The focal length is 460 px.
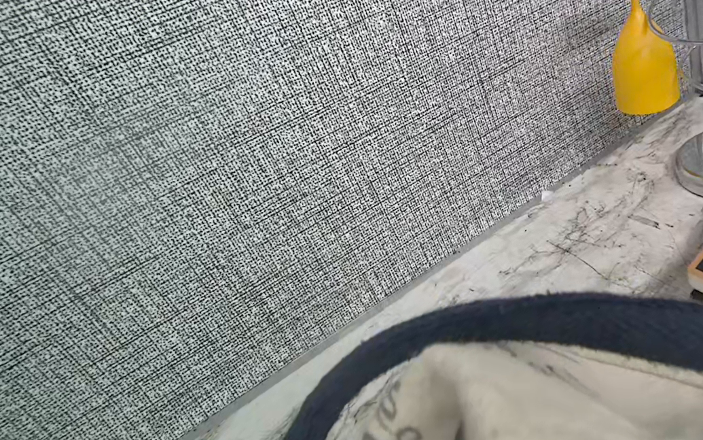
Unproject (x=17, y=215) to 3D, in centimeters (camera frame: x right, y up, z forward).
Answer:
(-28.6, 1.0, 51.0)

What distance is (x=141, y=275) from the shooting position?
559mm

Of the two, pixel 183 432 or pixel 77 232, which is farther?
pixel 183 432

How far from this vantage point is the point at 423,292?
0.600 m

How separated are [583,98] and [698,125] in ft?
0.589

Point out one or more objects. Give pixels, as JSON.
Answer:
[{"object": "navy handle", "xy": [591, 317]}]

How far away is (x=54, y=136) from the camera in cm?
49.3

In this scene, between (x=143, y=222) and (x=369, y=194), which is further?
(x=369, y=194)

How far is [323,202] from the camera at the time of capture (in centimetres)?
58.5

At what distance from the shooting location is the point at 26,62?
0.467 metres

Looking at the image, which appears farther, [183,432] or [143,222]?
[183,432]

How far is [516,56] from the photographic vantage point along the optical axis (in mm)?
585

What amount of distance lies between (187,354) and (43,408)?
0.123m

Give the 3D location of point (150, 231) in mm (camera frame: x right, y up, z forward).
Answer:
(-194, -6, 546)

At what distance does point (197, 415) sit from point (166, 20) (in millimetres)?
412

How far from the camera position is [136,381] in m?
0.594

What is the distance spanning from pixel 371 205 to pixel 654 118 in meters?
0.496

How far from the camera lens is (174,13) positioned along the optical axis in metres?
0.479
